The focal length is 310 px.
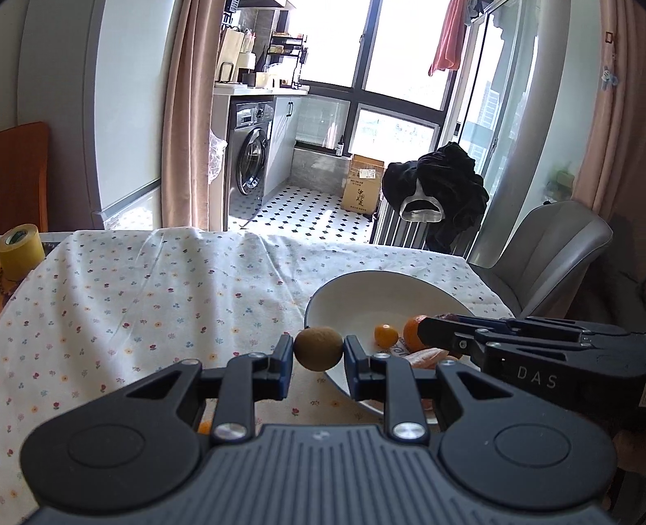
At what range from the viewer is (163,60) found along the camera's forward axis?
2.494ft

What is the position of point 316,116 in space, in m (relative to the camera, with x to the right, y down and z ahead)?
(-0.059, -1.343, 2.568)

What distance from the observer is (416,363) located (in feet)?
0.806

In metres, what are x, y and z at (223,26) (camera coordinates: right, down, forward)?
(-0.482, -1.168, 1.101)

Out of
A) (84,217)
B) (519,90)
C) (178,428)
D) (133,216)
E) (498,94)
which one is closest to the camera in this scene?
(178,428)

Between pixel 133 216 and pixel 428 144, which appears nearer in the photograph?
pixel 133 216

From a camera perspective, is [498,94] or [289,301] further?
[498,94]

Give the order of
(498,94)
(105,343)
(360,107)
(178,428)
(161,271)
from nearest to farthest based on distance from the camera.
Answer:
(178,428) → (105,343) → (161,271) → (498,94) → (360,107)

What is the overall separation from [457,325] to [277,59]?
9.222 ft

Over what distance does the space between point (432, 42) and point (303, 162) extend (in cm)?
164.2

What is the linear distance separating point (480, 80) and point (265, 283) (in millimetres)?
2142

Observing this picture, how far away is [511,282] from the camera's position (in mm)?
1077

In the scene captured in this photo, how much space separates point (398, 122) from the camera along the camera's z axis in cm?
248.5

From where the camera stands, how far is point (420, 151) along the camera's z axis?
2.550m

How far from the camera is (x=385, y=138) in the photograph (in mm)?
2580

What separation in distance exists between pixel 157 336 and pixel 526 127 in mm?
1341

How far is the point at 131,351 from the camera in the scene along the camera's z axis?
238mm

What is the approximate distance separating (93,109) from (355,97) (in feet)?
7.487

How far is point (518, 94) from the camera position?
1.060m

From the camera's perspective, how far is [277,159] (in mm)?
2286

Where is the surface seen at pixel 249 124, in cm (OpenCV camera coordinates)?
(-41.5, -79.3, 158.3)

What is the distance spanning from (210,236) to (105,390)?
0.270m

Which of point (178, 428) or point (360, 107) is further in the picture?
point (360, 107)
